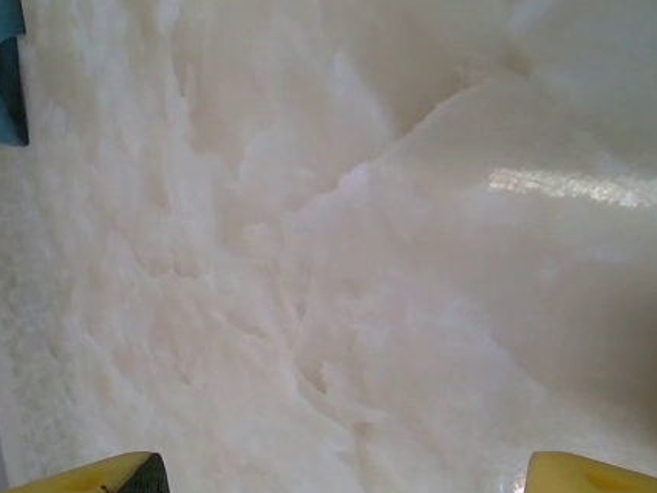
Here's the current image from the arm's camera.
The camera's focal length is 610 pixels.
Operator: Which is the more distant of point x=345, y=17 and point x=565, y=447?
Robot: Point x=345, y=17.
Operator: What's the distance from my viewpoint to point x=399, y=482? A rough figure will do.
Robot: 14cm.
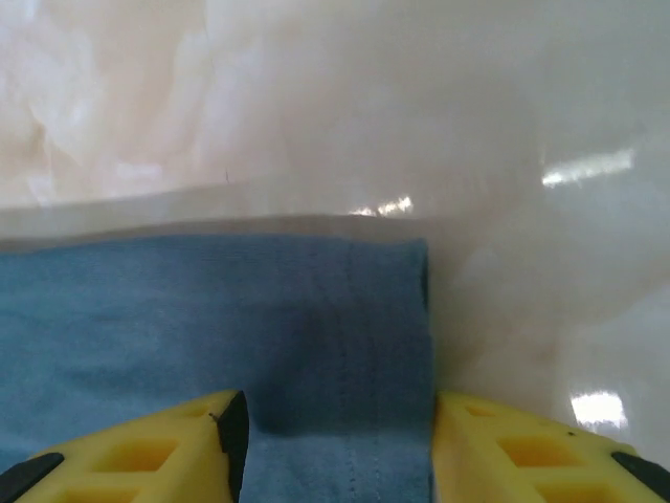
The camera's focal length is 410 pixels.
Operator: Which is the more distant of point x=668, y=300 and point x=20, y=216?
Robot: Point x=20, y=216.
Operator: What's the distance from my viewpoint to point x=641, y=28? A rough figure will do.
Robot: 7cm.
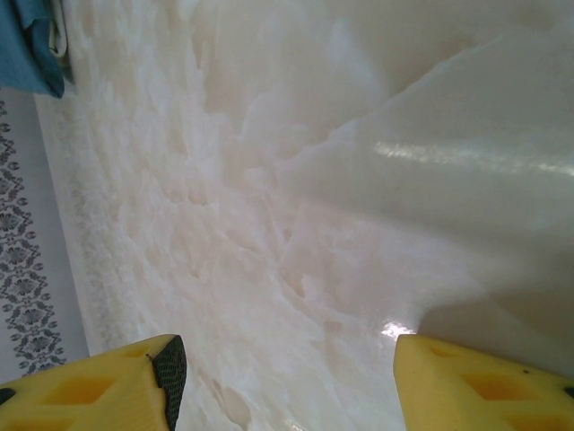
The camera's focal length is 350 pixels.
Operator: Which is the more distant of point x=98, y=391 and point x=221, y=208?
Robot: Point x=221, y=208.
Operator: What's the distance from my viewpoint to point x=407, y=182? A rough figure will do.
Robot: 8cm.
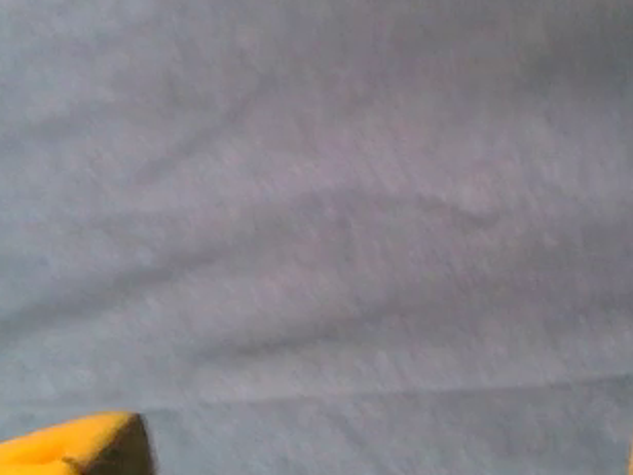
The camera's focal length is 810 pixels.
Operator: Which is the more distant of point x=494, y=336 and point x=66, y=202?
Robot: Point x=66, y=202.
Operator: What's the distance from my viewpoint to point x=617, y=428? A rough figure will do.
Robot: 17cm.
